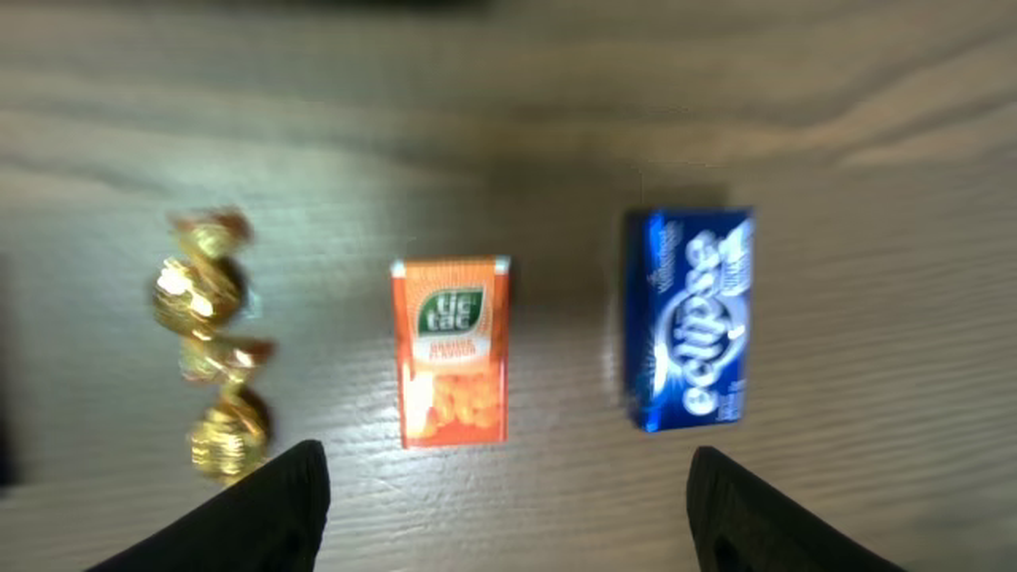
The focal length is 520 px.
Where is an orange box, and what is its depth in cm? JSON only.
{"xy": [450, 353], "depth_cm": 16.6}
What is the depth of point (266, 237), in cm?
16.7
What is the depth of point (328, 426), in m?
0.179
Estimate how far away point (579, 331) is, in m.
0.190
